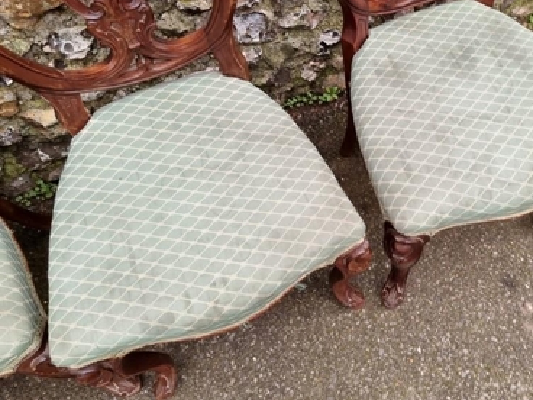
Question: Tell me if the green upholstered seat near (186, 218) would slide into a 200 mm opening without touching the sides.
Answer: no

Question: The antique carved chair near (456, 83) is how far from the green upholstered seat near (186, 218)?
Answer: Around 500 mm, point to point.

